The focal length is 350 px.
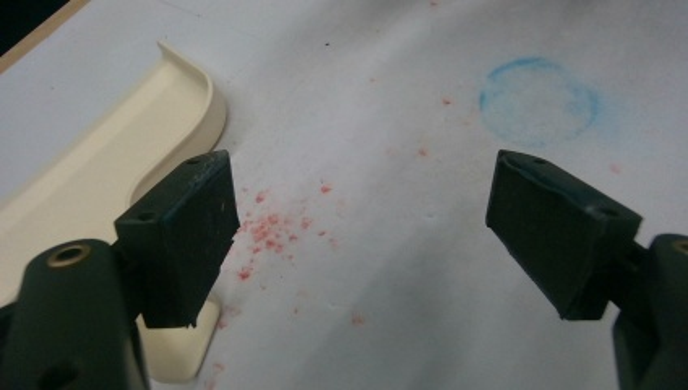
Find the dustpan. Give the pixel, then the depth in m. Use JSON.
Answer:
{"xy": [98, 187], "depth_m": 0.201}

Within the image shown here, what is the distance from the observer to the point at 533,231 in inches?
3.38

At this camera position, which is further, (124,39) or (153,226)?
(124,39)

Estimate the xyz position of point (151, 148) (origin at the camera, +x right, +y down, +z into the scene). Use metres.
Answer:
(-0.112, -0.027, 0.204)

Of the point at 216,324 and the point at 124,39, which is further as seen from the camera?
the point at 124,39

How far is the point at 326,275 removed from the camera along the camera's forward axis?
0.462 feet

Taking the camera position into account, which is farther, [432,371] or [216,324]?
[216,324]

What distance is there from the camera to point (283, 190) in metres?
0.166

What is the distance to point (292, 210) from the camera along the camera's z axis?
159 millimetres

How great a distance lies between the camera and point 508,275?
12.2cm

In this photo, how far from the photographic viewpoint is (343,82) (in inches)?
7.38

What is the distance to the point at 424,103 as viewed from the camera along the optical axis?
0.546 ft

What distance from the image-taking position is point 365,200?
0.496ft

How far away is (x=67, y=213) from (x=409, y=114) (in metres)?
0.197

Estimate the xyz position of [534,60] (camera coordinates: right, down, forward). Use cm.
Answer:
(8.7, -6.2, 16.0)

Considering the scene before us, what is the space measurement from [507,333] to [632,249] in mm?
56

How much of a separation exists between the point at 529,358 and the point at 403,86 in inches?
4.98
